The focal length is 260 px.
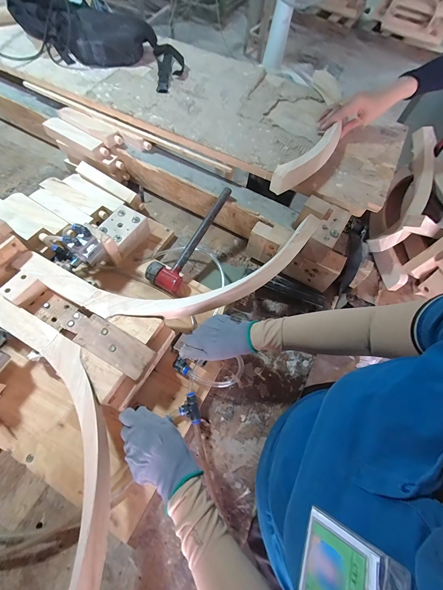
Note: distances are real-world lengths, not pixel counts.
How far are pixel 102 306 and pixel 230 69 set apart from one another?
2.659 ft

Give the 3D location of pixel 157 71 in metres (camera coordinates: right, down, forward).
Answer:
(-0.189, -0.657, 0.750)

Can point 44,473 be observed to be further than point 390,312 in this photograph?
Yes

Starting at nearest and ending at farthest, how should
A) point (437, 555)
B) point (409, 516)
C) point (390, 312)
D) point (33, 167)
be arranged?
point (437, 555) < point (409, 516) < point (390, 312) < point (33, 167)

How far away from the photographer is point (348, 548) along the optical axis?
190mm

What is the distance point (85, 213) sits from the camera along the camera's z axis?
64.5 cm

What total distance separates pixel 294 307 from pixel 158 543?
1.712 feet

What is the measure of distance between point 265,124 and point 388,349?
622 mm

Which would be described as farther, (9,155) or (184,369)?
(9,155)

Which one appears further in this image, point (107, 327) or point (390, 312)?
point (107, 327)

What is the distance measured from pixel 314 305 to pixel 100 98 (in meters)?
0.790

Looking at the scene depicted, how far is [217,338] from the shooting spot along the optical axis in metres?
0.445

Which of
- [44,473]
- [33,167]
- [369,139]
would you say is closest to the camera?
[44,473]

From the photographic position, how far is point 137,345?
46.6cm

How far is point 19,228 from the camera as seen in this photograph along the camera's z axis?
22.61 inches

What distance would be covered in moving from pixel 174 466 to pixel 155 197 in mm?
697

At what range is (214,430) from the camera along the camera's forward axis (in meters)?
0.514

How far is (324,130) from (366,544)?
779 millimetres

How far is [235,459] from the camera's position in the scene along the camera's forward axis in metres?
0.495

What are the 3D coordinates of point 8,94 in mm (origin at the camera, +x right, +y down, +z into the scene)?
(-662, -622, 779)

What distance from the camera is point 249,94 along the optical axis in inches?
29.07

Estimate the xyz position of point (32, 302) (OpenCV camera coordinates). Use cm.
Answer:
(-37.7, 1.4, 50.7)

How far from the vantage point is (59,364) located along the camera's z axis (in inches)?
17.28
